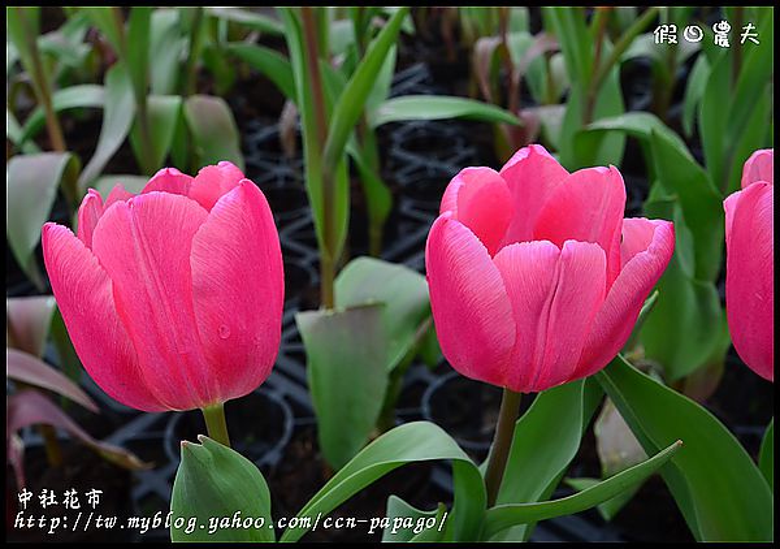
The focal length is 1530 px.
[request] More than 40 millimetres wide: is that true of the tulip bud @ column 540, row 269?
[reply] yep
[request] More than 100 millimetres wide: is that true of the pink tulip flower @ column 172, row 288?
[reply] nope
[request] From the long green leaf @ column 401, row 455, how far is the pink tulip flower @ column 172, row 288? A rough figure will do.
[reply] 77 millimetres
